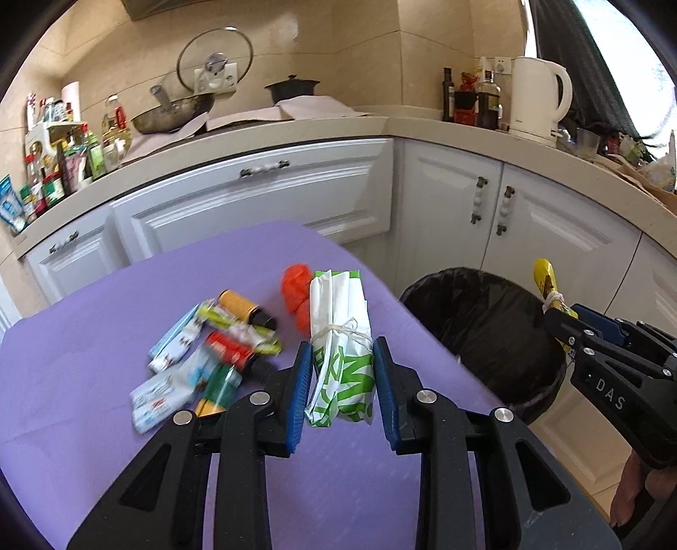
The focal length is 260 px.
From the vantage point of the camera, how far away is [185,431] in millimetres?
56

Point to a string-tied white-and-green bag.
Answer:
[338, 339]

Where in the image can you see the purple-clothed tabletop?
(84, 339)

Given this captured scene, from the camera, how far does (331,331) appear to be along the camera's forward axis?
0.374 ft

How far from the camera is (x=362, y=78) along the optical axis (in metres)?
0.832

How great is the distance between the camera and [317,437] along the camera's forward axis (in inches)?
6.11

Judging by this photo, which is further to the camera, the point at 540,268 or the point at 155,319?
the point at 155,319

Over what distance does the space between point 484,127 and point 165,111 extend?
1.023 metres

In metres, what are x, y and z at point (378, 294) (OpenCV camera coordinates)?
(0.038, 0.011, 0.270)

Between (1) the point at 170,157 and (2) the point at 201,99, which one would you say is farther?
(2) the point at 201,99

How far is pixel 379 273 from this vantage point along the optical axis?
39.73 inches

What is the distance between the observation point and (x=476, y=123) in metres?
0.742

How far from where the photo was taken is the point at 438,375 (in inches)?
7.36

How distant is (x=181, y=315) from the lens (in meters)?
0.255

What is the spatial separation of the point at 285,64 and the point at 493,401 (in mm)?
1339

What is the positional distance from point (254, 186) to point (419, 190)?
0.462 m

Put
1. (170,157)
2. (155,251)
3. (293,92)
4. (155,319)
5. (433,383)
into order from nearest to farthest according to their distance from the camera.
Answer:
(433,383) → (155,319) → (170,157) → (155,251) → (293,92)

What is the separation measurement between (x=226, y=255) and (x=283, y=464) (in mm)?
304

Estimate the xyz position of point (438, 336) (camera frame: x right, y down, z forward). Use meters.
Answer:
(0.182, 0.098, 0.456)
